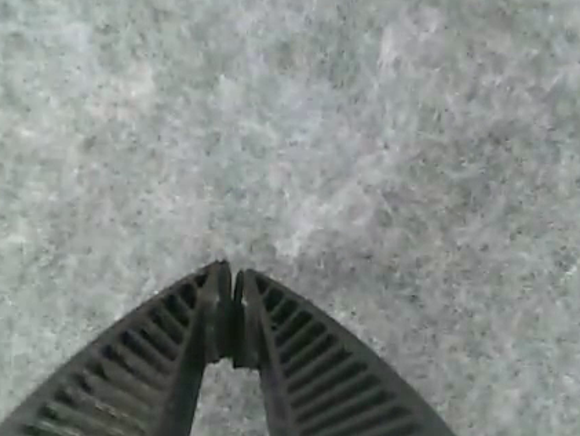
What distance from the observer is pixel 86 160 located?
0.129 meters

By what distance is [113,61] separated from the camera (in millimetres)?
130

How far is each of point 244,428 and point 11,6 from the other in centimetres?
10.1

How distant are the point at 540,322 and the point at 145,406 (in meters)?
0.100

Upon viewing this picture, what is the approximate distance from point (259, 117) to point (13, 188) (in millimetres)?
53

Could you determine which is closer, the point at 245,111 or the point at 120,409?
the point at 120,409

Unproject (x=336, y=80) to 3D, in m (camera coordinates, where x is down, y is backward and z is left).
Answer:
(-0.031, -0.139, -0.011)

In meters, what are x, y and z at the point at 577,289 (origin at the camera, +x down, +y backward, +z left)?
(0.017, -0.152, -0.069)

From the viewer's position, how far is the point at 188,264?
5.25 inches

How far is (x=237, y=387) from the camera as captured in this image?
0.444 feet

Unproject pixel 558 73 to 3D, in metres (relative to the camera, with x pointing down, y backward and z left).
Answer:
(-0.035, -0.151, -0.065)

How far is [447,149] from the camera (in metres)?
0.145

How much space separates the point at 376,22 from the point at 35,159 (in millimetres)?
81

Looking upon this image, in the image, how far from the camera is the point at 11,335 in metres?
0.126

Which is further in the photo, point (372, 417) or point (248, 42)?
point (248, 42)

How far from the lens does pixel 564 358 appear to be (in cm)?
15.1

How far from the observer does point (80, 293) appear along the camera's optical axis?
0.129 metres

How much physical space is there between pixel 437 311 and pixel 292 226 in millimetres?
39

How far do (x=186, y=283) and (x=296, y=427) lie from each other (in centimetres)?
3.9

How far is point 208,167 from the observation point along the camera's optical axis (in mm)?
134

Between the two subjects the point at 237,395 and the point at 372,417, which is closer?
the point at 372,417
